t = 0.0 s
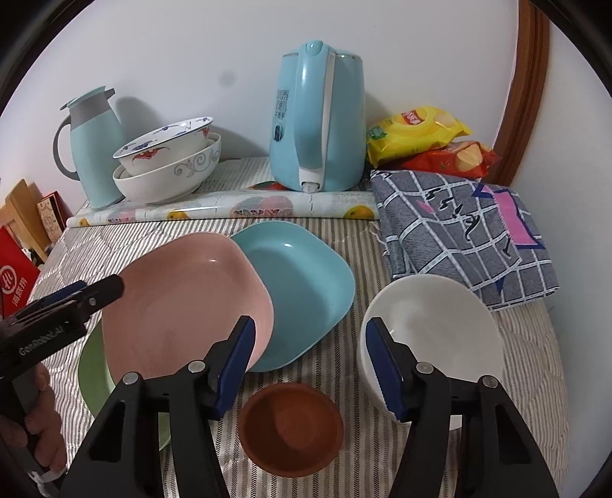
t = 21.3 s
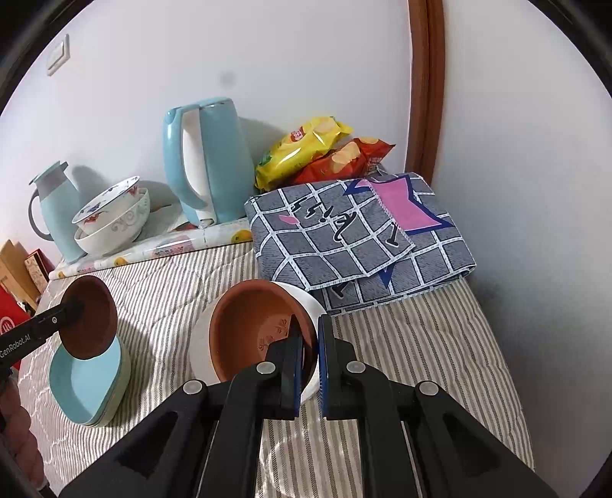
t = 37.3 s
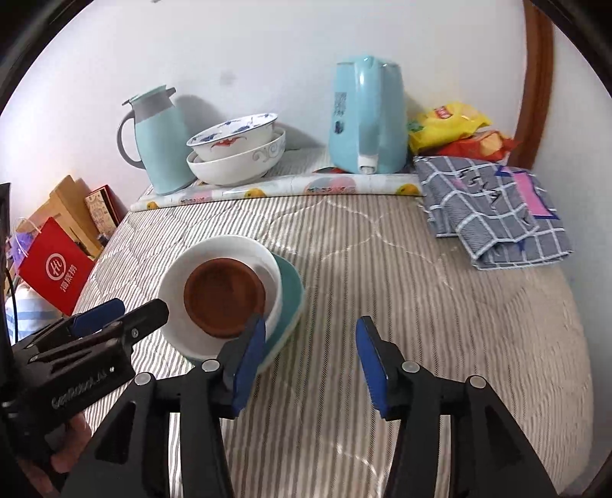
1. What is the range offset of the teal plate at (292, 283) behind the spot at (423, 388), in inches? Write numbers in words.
Seven inches.
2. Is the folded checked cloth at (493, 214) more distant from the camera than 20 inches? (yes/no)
No.
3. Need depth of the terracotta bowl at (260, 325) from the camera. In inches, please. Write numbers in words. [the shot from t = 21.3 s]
Five inches.
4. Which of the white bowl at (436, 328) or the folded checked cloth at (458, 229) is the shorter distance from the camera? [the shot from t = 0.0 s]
The white bowl.
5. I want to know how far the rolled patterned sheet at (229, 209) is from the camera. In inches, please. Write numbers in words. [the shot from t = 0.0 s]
Eleven inches.
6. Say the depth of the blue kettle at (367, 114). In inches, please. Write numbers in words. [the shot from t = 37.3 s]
Ten inches.
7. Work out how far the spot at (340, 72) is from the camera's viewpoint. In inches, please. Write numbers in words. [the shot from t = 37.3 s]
Eleven inches.
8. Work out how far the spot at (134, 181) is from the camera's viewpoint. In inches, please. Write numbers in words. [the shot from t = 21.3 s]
Fifteen inches.
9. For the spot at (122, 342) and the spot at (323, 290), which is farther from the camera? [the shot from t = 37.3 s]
The spot at (323, 290).
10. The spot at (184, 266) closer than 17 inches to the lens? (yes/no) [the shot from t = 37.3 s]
Yes.
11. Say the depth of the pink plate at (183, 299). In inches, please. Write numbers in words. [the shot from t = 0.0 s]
Seven inches.
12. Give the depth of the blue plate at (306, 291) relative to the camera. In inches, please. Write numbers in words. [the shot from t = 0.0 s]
Nine inches.
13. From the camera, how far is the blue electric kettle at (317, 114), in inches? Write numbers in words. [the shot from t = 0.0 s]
Eight inches.
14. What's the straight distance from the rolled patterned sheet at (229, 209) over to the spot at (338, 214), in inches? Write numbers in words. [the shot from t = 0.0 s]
Six inches.
